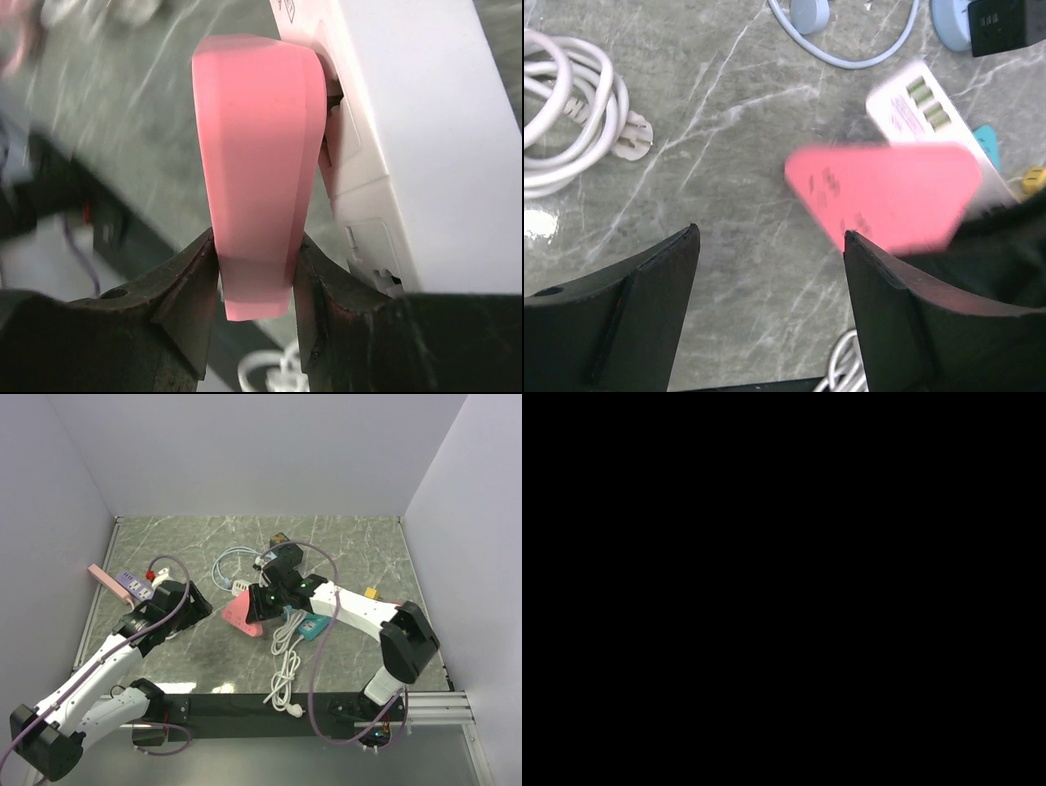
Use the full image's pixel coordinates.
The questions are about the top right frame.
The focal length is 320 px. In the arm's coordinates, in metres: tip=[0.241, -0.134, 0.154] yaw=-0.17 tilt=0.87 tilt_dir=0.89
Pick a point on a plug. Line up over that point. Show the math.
Plug: pixel (633, 137)
Going straight down, the gripper lands at: (693, 196)
Error right in the image: about -0.046 m
Error up in the image: about 0.047 m
Image right, in the arm's axes = (cos(yaw), sin(yaw)) = (cos(-0.17), sin(-0.17)) = (0.986, -0.169)
Image up, in the arm's axes = (-sin(yaw), cos(yaw)) = (0.169, 0.986)
Move = error right * image right + error up * image up = -0.046 * (0.986, -0.169) + 0.047 * (0.169, 0.986) = (-0.037, 0.054) m
Goal = tip + move = (0.241, -0.134) + (-0.037, 0.054) = (0.204, -0.080) m
Length of the move = sqrt((-0.037)^2 + 0.054^2) = 0.065 m
Lined up already (within 0.02 m)? 0.065 >= 0.02, so no
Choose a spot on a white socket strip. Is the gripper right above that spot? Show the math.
White socket strip: pixel (920, 102)
Going straight down, the gripper lands at: (693, 196)
Error right in the image: about 0.131 m
Error up in the image: about 0.073 m
Image right, in the arm's axes = (cos(yaw), sin(yaw)) = (cos(-0.17), sin(-0.17)) = (0.986, -0.169)
Image up, in the arm's axes = (-sin(yaw), cos(yaw)) = (0.169, 0.986)
Move = error right * image right + error up * image up = 0.131 * (0.986, -0.169) + 0.073 * (0.169, 0.986) = (0.142, 0.050) m
Goal = tip + move = (0.241, -0.134) + (0.142, 0.050) = (0.383, -0.084) m
Length of the move = sqrt(0.142^2 + 0.050^2) = 0.151 m
Lined up (within 0.02 m)? 0.151 >= 0.02, so no
